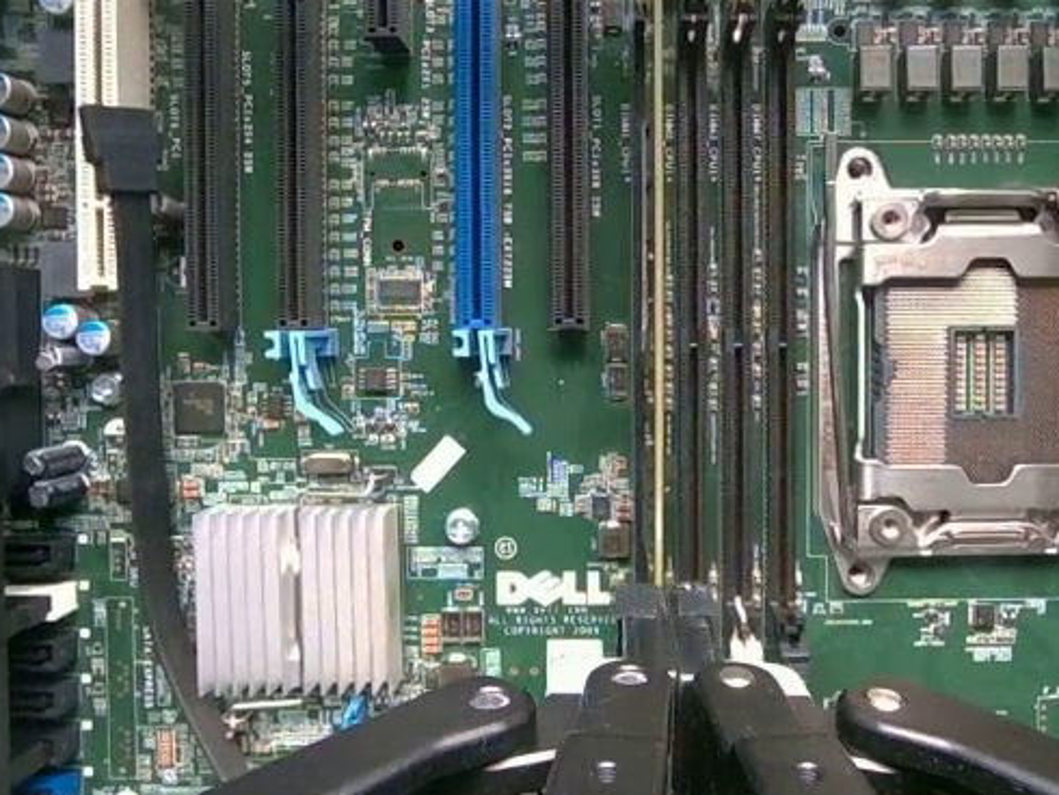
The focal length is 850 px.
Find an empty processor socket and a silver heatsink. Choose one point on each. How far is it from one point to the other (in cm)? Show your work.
Empty processor socket: pixel (984, 366), depth: about 19.6 cm
Silver heatsink: pixel (297, 597), depth: about 19.1 cm
Difference across the image: about 16.6 cm
Depth difference = 19.6 - 19.1 = 0.5 cm
Total distance = sqrt(difference across the image^2 + depth difference^2) = sqrt(16.6^2 + 0.5^2) = 16.6 cm
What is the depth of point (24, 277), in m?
0.191
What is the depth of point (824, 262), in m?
0.181
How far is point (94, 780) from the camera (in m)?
0.200
